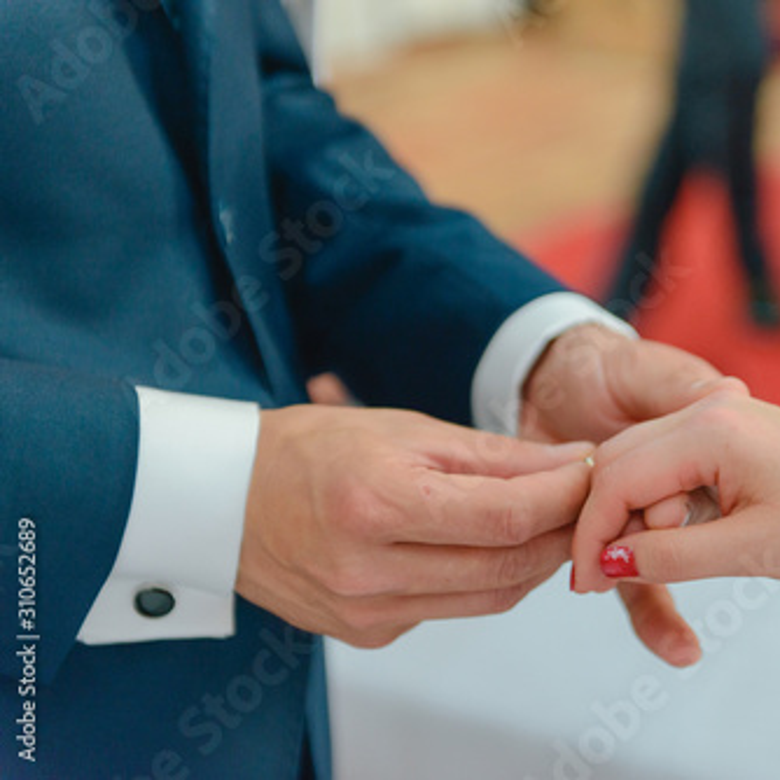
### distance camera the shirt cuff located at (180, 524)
0.679 metres.

